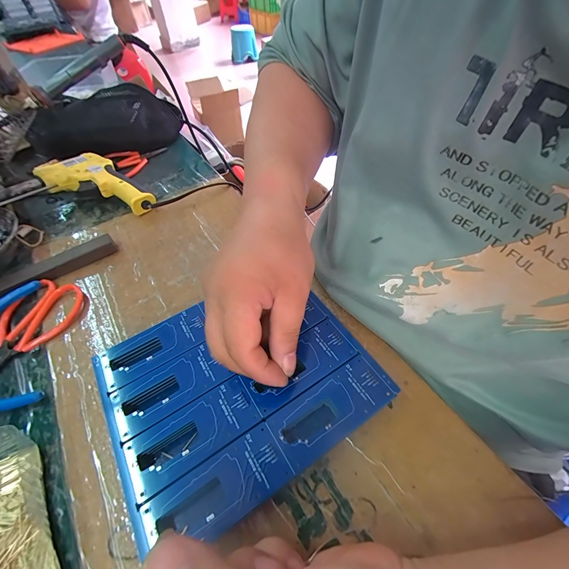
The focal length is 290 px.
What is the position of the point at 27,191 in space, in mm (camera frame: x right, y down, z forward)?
(-328, -119, 369)

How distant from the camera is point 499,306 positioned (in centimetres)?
19.2

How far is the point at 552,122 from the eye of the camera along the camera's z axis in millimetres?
156

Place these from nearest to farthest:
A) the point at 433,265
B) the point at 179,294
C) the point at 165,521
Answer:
the point at 165,521 → the point at 433,265 → the point at 179,294

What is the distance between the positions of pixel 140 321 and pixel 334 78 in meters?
0.297

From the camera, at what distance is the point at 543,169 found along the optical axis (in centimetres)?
16.3

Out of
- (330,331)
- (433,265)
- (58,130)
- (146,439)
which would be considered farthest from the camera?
(58,130)

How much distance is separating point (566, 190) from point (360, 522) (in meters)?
0.228

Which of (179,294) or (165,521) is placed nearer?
(165,521)

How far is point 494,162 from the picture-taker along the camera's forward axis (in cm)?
18.2

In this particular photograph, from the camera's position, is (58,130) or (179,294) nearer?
(179,294)

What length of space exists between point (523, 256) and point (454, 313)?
0.055m

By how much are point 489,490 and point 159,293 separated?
0.318 meters

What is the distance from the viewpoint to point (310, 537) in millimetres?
182

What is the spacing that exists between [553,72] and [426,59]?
7.0cm

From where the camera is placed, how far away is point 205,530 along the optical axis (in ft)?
0.562

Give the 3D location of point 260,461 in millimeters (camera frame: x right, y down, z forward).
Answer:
(-16, 117, 192)

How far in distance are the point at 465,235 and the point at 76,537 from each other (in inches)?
13.11

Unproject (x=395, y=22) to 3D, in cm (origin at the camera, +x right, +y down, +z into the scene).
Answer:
(7.5, -17.7, 19.5)

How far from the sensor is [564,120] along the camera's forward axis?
0.496 feet

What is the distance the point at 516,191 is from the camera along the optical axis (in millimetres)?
178

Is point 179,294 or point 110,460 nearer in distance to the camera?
point 110,460

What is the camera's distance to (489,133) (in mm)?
175
